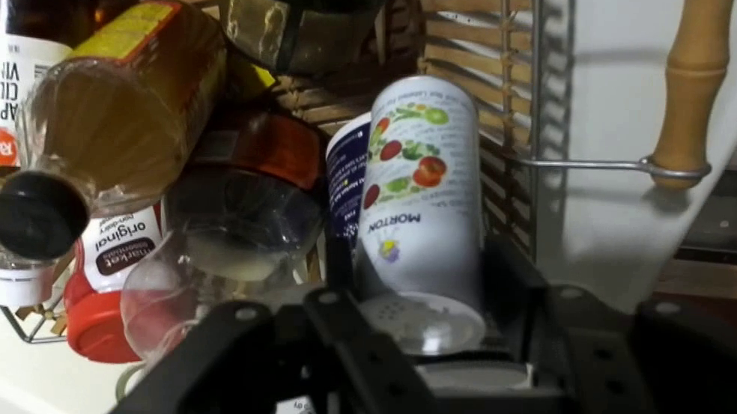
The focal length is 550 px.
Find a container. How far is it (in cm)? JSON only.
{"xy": [419, 230], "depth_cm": 16.1}
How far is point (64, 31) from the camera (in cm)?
28.6
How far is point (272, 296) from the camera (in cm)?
30.6
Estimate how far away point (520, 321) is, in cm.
13.7
